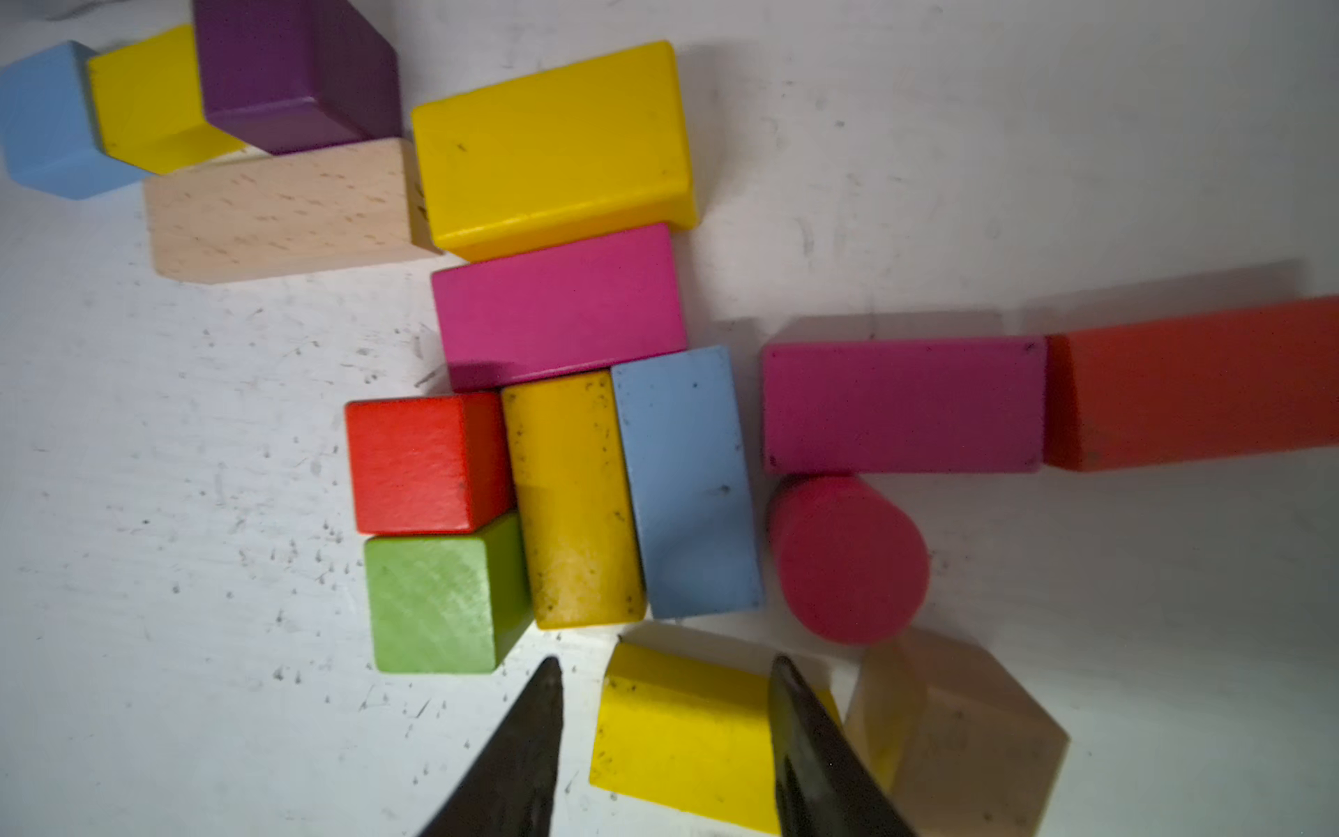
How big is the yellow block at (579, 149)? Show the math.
Physical span ≈ 5.7 cm
Edges: (422, 174), (686, 133)
Apparent span = √((686 − 422)² + (174 − 133)²) = 267 px
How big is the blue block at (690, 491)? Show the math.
Physical span ≈ 5.9 cm
Edges: (668, 355), (710, 613)
Apparent span = √((710 − 668)² + (613 − 355)²) = 261 px
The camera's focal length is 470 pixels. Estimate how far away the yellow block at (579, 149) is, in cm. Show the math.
Distance = focal length × physical span / apparent span = 470 × 5.7 / 267 = 10.0 cm
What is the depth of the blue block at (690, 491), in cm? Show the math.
Distance = focal length × physical span / apparent span = 470 × 5.9 / 261 = 10.6 cm
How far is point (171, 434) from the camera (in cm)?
14.6
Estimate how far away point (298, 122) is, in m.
0.108
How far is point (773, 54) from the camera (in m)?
0.117
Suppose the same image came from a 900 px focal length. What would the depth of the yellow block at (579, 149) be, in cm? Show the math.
Distance = focal length × physical span / apparent span = 900 × 5.7 / 267 = 19.2 cm
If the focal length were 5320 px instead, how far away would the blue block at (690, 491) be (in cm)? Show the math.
Distance = focal length × physical span / apparent span = 5320 × 5.9 / 261 = 120.3 cm
